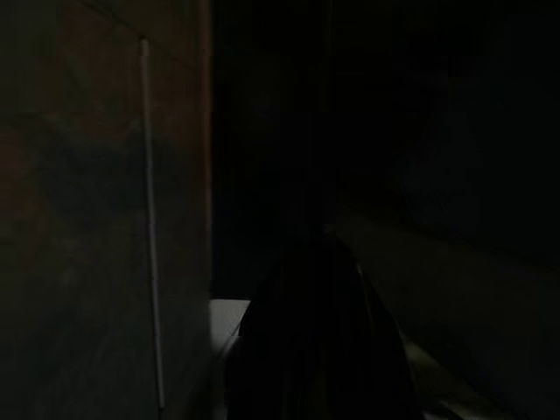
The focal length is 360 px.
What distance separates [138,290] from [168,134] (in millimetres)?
228

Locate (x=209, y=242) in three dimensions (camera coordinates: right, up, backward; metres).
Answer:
(-0.155, -0.075, -0.758)

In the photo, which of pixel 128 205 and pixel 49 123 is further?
pixel 128 205

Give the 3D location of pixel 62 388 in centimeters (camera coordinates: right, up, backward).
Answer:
(-17.9, -14.8, -28.5)

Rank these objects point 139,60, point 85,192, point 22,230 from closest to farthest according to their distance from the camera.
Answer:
1. point 22,230
2. point 85,192
3. point 139,60

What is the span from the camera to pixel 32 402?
254 millimetres

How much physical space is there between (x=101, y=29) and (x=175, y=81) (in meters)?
0.205

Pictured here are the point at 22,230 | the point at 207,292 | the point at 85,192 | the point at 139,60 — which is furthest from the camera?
the point at 207,292

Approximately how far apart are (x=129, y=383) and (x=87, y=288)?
14.7 cm

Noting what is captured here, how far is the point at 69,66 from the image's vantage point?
297mm

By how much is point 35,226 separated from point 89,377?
0.156 meters

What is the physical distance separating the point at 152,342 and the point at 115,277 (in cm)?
13.3

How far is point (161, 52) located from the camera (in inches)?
19.27

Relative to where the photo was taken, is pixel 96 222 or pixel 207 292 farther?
pixel 207 292

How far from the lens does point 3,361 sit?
23.0 cm

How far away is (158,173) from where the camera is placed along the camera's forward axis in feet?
1.573

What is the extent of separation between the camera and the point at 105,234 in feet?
1.151

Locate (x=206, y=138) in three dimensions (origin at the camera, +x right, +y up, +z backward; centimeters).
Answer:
(-15.7, 14.4, -73.2)

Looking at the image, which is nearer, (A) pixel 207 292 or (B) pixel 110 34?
(B) pixel 110 34

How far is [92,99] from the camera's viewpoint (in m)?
0.330

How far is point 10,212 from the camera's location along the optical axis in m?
0.236

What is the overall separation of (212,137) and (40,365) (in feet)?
1.790

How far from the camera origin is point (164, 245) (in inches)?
19.63
